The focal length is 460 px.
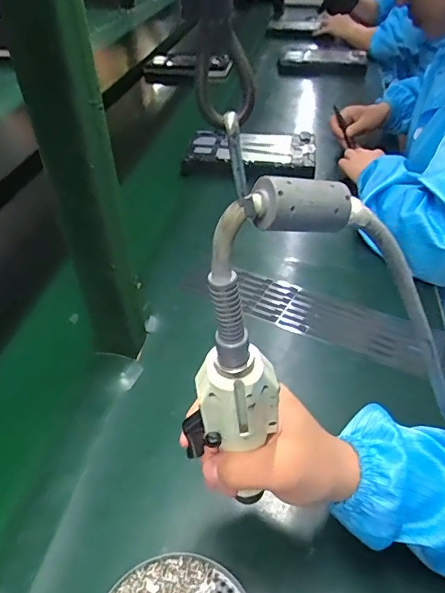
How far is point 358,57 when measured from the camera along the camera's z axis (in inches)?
58.93

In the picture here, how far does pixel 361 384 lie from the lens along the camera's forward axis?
51.6cm

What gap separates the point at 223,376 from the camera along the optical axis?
0.726 ft

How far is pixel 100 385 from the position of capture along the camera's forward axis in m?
0.48

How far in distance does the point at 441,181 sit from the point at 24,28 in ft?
1.58

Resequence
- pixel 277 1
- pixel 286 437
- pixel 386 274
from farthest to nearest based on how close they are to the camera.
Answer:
pixel 277 1 > pixel 386 274 > pixel 286 437

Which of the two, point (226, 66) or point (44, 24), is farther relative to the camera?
point (226, 66)

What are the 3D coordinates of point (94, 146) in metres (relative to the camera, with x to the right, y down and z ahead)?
(-0.100, -0.117, 0.362)

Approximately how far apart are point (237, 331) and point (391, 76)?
1.73m

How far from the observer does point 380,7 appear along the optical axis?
4.973ft

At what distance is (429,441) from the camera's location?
329mm

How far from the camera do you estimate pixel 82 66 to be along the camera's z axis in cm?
32.4

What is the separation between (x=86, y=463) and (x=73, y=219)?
0.21 meters

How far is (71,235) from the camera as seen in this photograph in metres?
0.40

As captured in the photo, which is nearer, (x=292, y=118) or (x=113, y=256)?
(x=113, y=256)

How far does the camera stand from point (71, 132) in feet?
1.13

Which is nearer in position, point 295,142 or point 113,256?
point 113,256

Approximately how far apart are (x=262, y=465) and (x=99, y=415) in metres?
0.24

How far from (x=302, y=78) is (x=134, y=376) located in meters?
1.30

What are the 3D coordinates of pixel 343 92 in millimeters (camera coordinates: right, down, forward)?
(402, -676, 1536)

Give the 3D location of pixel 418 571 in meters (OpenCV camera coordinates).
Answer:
(0.147, 0.207, 0.339)

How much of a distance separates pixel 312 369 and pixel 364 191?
31.6cm

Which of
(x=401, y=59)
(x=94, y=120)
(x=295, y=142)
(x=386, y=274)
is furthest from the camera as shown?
(x=401, y=59)
